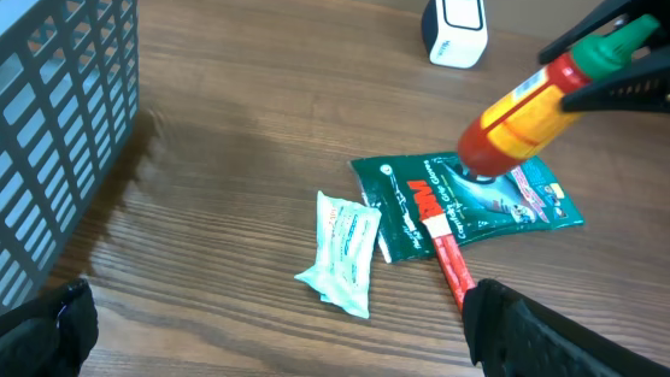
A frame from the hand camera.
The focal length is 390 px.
the yellow label at 538,122 span across (inches): 2
distance between the barcode at 534,82 and the green pouch at 513,202 (inches): 9
depth order the barcode vs the basket - farther: barcode
distance from camera to the yellow label at 538,122 (inches): 13
